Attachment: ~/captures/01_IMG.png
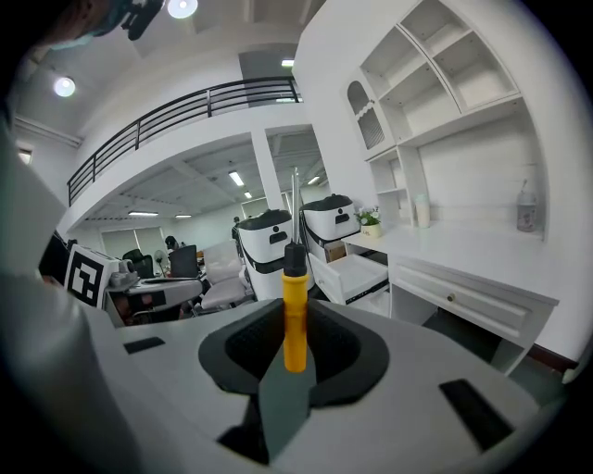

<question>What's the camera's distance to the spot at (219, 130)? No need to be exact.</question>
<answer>It's roughly 1.6 m from the lens.</answer>
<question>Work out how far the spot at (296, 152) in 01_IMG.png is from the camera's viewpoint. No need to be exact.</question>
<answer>Looks like 3.3 m.</answer>
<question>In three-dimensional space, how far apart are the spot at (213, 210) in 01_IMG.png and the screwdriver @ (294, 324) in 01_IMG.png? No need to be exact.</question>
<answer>Looks like 4.7 m.</answer>
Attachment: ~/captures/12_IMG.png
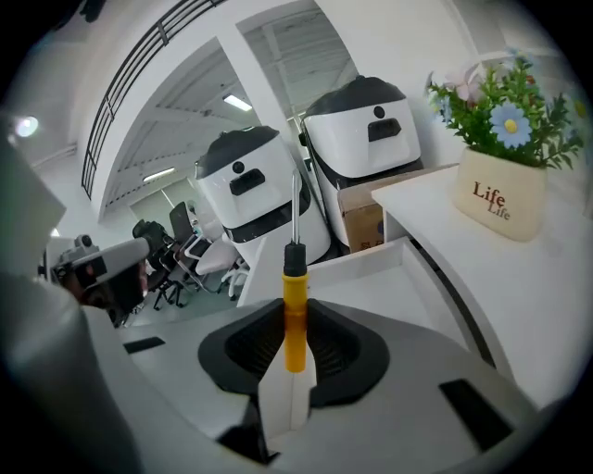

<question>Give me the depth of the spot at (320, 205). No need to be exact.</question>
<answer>0.9 m.</answer>
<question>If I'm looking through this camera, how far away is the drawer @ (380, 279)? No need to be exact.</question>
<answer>Maybe 0.3 m.</answer>
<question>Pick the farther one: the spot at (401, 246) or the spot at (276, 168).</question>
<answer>Looks like the spot at (276, 168).</answer>
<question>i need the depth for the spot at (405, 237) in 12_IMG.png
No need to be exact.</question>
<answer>Depth: 0.3 m.</answer>
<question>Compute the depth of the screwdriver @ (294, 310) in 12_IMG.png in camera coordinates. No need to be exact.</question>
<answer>The screwdriver @ (294, 310) in 12_IMG.png sits about 0.1 m away.</answer>
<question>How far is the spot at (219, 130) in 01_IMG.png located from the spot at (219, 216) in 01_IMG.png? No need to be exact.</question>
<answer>It comes to 2.9 m.</answer>
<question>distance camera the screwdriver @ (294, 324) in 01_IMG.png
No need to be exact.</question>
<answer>Maybe 0.1 m.</answer>
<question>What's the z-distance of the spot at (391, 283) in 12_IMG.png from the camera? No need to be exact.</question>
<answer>It's 0.3 m away.</answer>
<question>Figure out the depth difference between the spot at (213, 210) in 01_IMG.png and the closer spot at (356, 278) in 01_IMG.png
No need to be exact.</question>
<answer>3.3 m, approximately.</answer>
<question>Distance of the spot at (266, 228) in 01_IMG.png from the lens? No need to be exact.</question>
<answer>Maybe 1.1 m.</answer>
